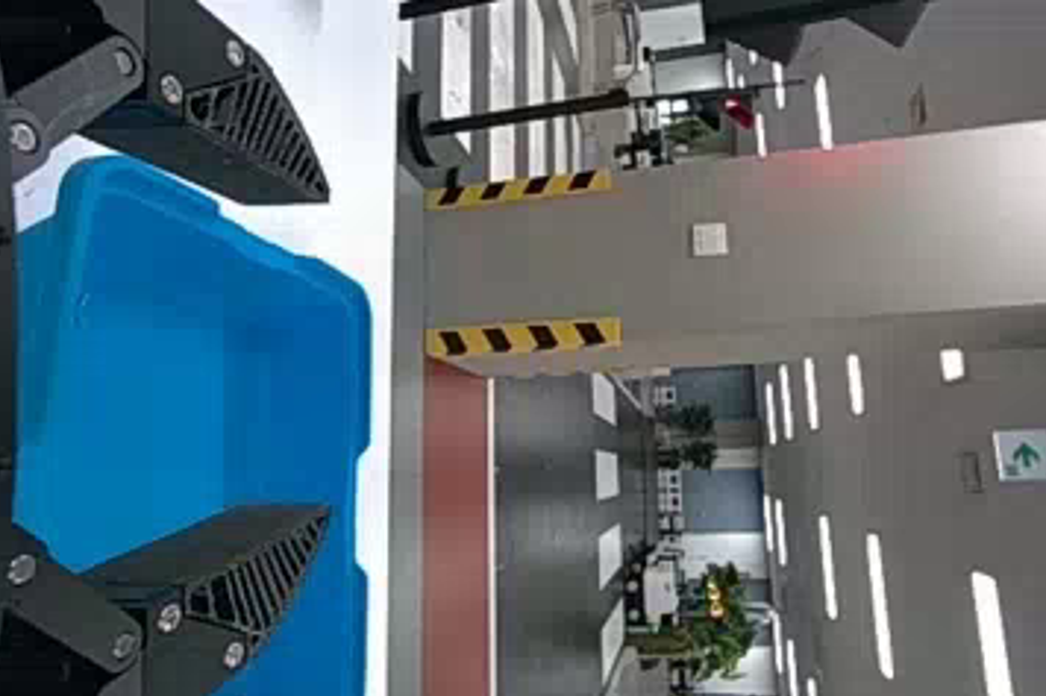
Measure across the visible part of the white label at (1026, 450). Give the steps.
Physical size ~ 22.5 cm
Edges: (1026, 430), (1026, 480)
Size in pixels = 480 - 430 = 50 px
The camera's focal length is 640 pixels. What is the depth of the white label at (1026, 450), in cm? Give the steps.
Distance from the camera = focal length * physical size / size in pixels = 640 * 22.5 / 50 = 288.0 cm
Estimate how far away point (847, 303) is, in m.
2.265
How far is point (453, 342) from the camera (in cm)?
261.8
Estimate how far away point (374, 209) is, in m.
0.662
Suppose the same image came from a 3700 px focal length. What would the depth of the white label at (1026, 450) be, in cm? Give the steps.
Distance from the camera = focal length * physical size / size in pixels = 3700 * 22.5 / 50 = 1665.0 cm
